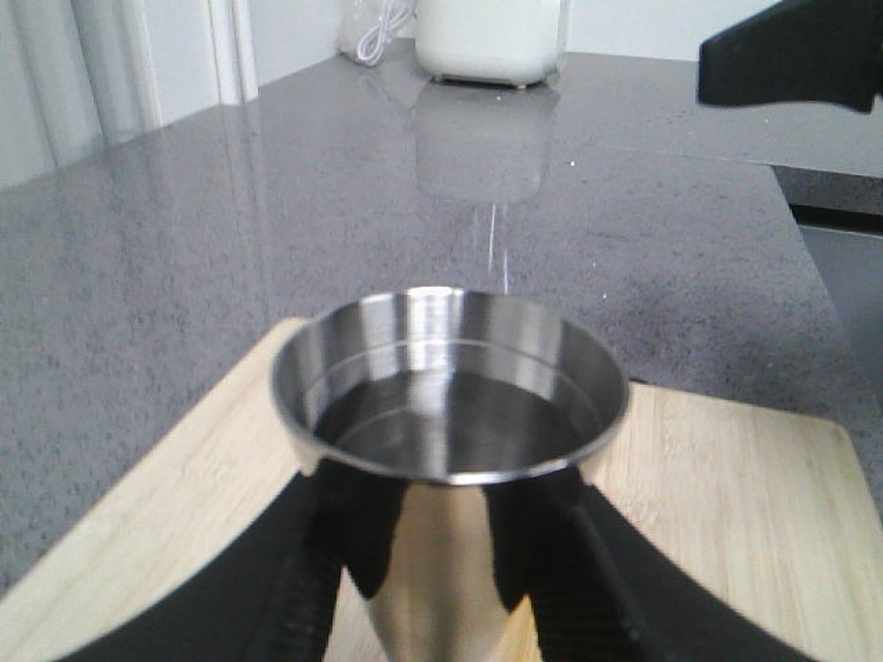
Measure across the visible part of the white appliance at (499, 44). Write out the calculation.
Physical size ≈ 21.0 cm
Edge pixels: (415, 44), (563, 44)
Size in the image = 563 - 415 = 148 px
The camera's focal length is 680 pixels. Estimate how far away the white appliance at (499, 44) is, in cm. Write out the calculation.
Depth = focal length * physical size / size in the image = 680 * 21.0 / 148 = 96.5 cm
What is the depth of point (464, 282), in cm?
45.0
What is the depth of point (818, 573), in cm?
23.8
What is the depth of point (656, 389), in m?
0.327
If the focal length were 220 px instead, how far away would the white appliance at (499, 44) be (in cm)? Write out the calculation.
Depth = focal length * physical size / size in the image = 220 * 21.0 / 148 = 31.2 cm
